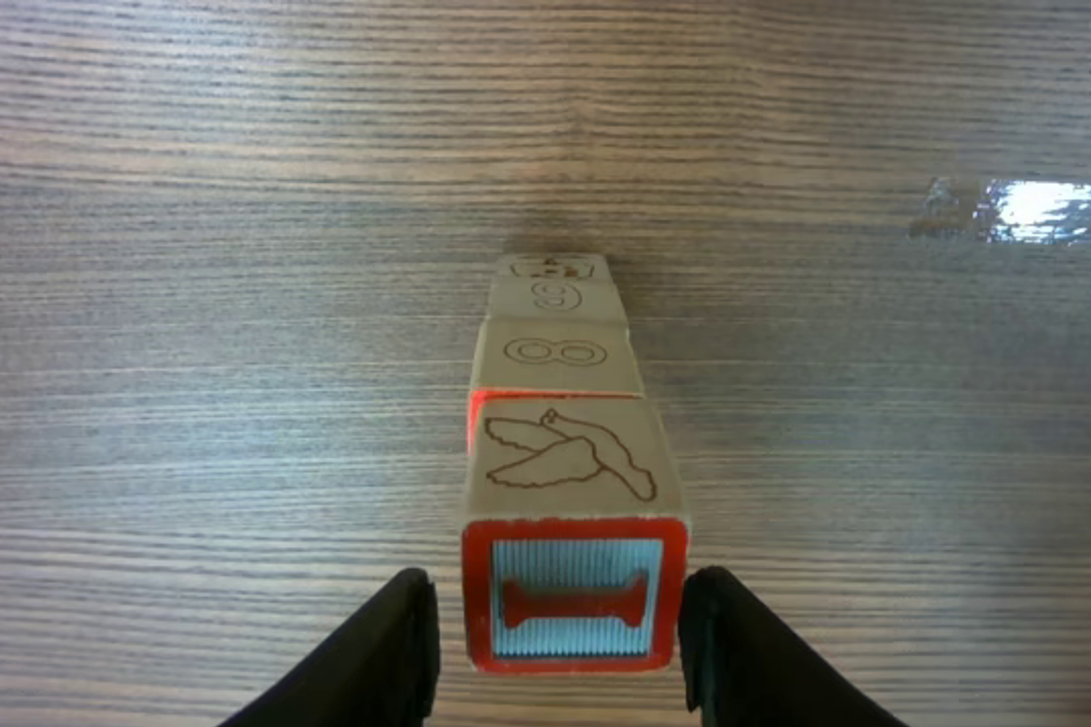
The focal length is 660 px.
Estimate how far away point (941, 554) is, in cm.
25.0
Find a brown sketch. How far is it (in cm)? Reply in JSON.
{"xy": [579, 449], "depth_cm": 9.6}
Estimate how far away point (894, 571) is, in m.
0.25
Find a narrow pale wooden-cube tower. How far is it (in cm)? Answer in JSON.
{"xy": [575, 508], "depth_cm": 8.4}
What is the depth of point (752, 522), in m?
0.24
